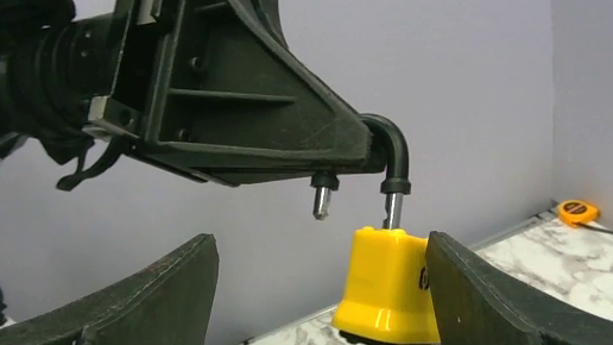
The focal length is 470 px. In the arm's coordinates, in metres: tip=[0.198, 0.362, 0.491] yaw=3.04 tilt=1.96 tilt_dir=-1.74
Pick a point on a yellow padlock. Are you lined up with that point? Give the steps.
Yellow padlock: at (386, 306)
Where the gripper would land if lowered vertically: (334, 298)
Offset right in the image ≈ 0.017 m
Offset up in the image ≈ -0.010 m
Image right, in the arm's axes = (cos(yaw), sin(yaw)) = (cos(3.04), sin(3.04)) = (-0.995, 0.101)
Image up, in the arm's axes = (-sin(yaw), cos(yaw)) = (-0.101, -0.995)
Move = offset right · image right + offset up · image up = 0.017 · (-0.995, 0.101) + (-0.010) · (-0.101, -0.995) = (-0.016, 0.012) m
New position = tip + move = (0.198, 0.362) + (-0.016, 0.012) = (0.182, 0.374) m
Length of the move = √((-0.016)² + 0.012²) = 0.02000 m
Lined up (within 0.02 m)? 0.02000 ≥ 0.02, so no
